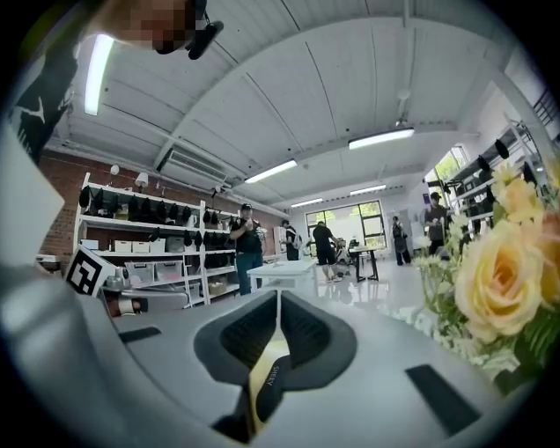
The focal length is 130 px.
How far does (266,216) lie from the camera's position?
5.416 meters

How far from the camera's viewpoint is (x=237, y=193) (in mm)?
4260

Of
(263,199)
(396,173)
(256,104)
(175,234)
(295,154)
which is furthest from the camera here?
(263,199)

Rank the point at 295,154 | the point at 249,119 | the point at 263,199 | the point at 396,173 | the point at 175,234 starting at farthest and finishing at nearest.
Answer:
the point at 263,199 → the point at 396,173 → the point at 295,154 → the point at 175,234 → the point at 249,119

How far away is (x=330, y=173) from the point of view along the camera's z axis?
141.15 inches

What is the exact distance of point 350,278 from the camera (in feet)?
10.108

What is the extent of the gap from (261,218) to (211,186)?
2392 mm

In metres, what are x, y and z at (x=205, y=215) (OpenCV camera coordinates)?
(-1.477, -0.177, 2.442)

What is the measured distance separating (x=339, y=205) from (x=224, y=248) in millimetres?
4505

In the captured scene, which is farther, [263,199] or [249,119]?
[263,199]

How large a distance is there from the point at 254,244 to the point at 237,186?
80.77 inches

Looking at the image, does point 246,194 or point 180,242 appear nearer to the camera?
point 180,242

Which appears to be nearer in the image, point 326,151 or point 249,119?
point 249,119

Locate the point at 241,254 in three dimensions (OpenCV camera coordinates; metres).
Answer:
(-0.633, 0.508, 2.114)

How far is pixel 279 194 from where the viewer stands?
4.841m

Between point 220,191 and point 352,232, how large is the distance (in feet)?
16.016

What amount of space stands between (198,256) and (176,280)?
702mm

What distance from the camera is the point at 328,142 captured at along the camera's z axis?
7.694 ft

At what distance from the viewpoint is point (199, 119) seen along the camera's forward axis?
1.564 meters

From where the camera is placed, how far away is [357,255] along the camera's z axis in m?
2.861

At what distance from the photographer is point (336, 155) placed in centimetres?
275.8

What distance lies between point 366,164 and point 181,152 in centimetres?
429.1

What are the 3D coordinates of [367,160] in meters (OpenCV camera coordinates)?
(2.278, -1.666, 2.899)
